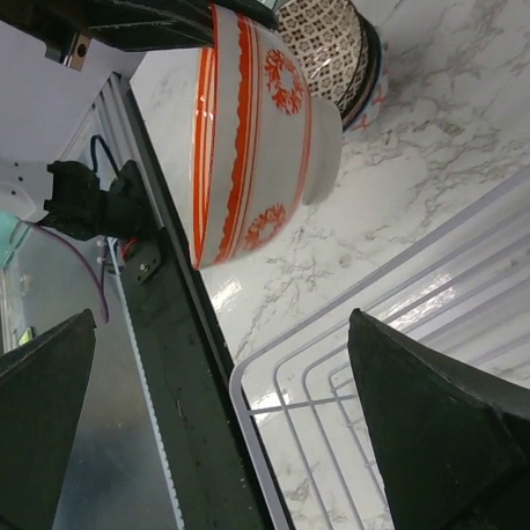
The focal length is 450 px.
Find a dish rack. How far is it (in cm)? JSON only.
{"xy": [497, 291], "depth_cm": 31.2}
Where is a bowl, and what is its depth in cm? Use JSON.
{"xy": [265, 137], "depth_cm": 16.1}
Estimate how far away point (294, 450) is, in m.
0.41
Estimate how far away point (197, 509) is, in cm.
48.8
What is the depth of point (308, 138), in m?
0.17
